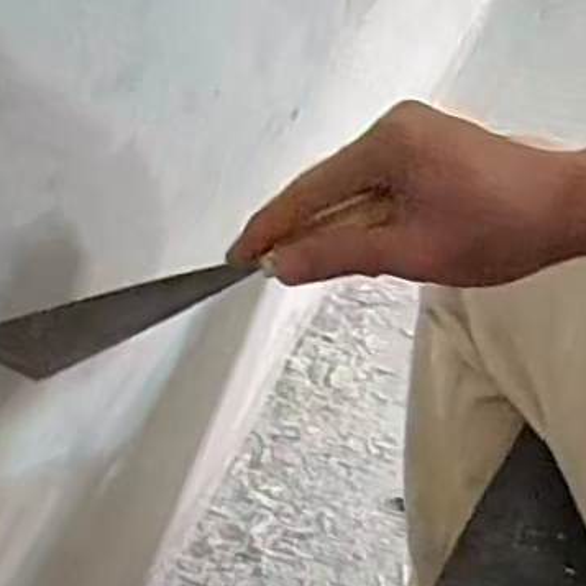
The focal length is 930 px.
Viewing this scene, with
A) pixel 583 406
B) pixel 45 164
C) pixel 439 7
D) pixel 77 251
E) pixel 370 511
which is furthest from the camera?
pixel 439 7

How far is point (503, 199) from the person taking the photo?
1.257ft

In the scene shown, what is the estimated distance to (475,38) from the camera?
1230 millimetres

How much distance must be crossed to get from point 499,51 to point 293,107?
702 mm

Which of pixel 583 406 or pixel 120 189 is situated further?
pixel 583 406

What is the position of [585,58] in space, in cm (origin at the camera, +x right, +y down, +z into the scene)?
(39.5, -31.8, 130.8)

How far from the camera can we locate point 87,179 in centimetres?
41.3

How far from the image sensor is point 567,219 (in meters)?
0.39

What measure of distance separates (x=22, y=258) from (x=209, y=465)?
70.3 centimetres

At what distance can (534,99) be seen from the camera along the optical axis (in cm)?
129.9

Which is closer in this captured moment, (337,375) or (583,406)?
(583,406)

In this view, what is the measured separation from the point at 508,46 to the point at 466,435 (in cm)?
72.2

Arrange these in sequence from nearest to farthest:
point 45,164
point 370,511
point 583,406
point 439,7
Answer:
point 45,164 → point 583,406 → point 370,511 → point 439,7

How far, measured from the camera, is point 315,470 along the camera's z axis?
105.9 cm

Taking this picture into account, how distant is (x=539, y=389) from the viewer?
62.5 centimetres

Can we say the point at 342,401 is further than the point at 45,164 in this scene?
Yes

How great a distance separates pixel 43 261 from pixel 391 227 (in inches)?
5.95

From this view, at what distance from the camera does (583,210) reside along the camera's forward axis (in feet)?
1.27

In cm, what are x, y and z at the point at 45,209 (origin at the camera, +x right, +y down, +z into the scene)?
(-10.5, -3.5, 38.8)

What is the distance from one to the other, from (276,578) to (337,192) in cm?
70.8

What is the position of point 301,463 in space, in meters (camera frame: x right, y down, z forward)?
(0.009, 0.196, 1.063)

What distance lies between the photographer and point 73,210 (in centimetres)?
40.9

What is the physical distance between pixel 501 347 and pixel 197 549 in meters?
0.49
